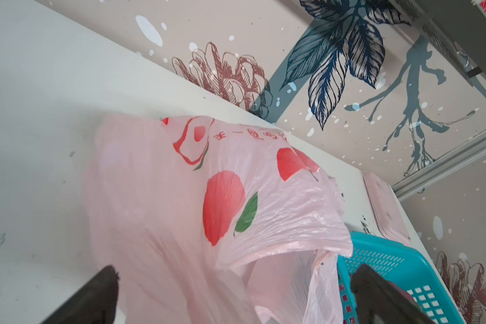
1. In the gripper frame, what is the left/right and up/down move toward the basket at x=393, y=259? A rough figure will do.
It's 11 in right and 10 in down in the gripper's frame.
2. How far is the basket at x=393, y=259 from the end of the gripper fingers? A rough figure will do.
I estimate 17 in.
